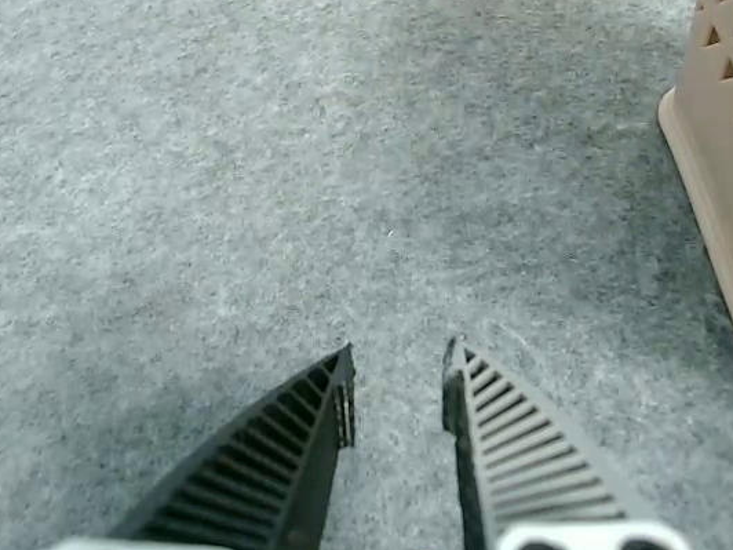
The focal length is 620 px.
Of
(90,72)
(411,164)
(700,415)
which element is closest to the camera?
(700,415)

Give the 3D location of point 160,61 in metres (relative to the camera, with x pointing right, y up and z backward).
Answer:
(-0.100, 0.104, -0.306)

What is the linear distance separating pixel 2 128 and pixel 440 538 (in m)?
0.273

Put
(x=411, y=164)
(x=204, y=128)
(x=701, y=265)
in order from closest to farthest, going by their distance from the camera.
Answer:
(x=701, y=265) → (x=411, y=164) → (x=204, y=128)

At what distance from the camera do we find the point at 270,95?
0.909 ft

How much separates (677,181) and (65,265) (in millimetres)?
230

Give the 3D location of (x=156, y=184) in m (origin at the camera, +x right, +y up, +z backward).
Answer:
(-0.087, 0.038, -0.262)

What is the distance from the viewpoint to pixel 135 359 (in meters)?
0.219

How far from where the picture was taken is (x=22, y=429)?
0.214 m

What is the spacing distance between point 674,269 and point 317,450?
0.142 m

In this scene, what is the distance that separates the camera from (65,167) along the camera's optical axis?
0.916 ft

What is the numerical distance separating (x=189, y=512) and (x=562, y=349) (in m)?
0.134

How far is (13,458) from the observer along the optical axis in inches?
8.20

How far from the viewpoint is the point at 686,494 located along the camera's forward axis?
0.528 ft

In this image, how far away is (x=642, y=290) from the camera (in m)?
0.193

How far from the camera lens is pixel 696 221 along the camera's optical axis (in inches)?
7.94

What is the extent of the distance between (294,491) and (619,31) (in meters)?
0.242

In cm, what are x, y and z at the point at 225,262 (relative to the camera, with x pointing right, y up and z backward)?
(-5.2, 0.5, -23.3)

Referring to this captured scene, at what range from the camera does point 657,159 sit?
0.717ft

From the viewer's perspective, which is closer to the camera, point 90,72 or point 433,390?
point 433,390

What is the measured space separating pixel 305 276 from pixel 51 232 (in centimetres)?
11.4

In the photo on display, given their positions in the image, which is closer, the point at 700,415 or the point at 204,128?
the point at 700,415

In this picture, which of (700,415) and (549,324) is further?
(549,324)
